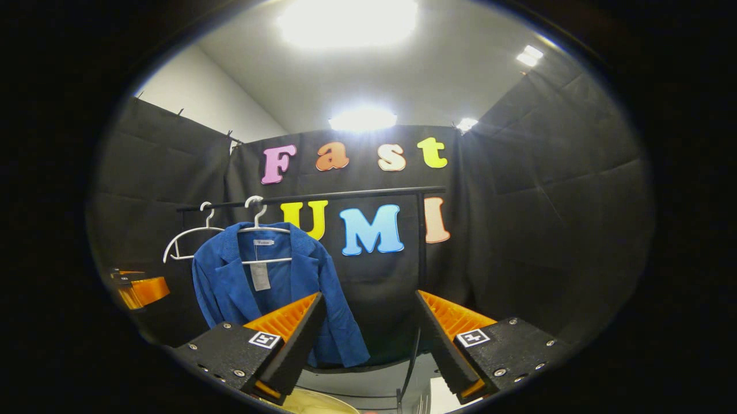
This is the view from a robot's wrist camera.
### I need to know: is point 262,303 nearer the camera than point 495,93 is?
Yes.

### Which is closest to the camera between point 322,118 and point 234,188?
Point 234,188 is in front.

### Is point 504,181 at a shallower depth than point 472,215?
Yes.

